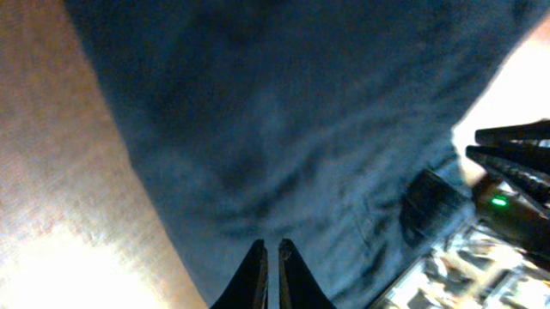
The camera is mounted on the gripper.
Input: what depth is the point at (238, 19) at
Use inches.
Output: 4.9 in
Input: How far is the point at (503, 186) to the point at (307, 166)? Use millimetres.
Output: 419 mm
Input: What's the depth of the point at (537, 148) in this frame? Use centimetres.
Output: 18.9 cm
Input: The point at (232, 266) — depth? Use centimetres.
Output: 18.8 cm
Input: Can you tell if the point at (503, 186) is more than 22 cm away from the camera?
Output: yes
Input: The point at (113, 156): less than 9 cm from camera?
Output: no
